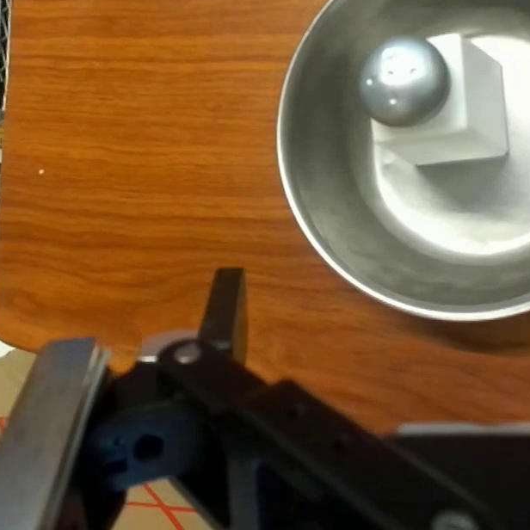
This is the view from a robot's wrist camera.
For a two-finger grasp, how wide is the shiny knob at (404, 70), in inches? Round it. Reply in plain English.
A grasp on the shiny knob at (404, 70) requires a jaw opening of about 1 in.

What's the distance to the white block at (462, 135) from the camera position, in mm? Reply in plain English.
Along the camera's viewing axis, the white block at (462, 135) is 191 mm out.

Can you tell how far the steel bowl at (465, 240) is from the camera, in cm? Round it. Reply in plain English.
Seen from the camera, the steel bowl at (465, 240) lies at a depth of 24 cm.

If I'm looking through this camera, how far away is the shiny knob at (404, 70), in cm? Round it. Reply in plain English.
Looking through the camera, the shiny knob at (404, 70) is about 17 cm away.

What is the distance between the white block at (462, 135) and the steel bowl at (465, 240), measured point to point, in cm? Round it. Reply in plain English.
From the white block at (462, 135) to the steel bowl at (465, 240) it is 6 cm.

